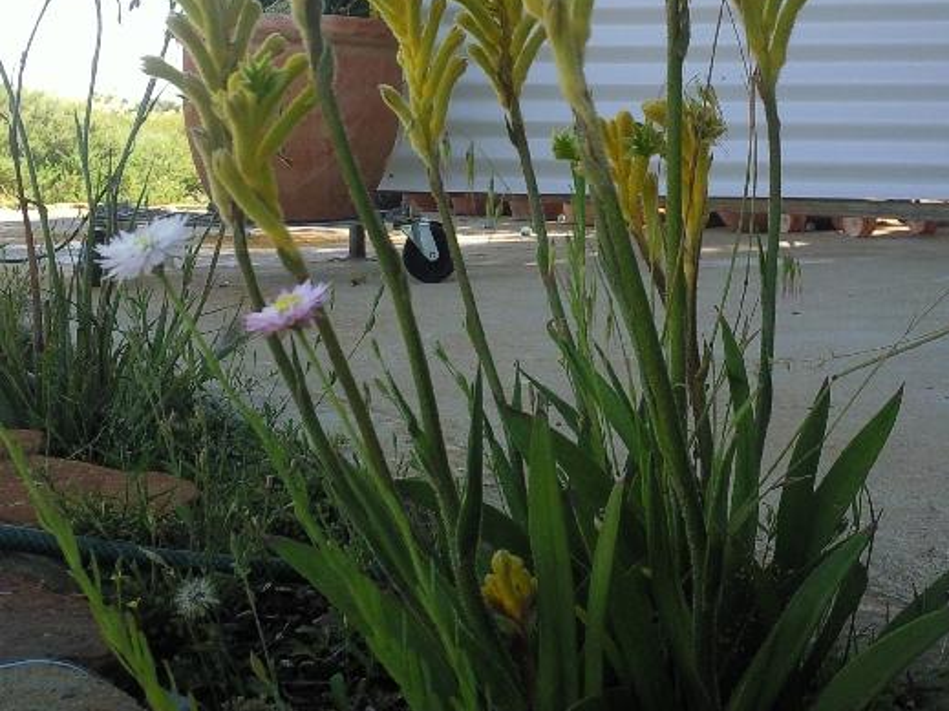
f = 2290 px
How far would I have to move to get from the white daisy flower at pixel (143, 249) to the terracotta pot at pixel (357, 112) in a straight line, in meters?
3.63 m
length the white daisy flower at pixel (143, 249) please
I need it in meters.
0.05 m
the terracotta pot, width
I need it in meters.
0.44 m
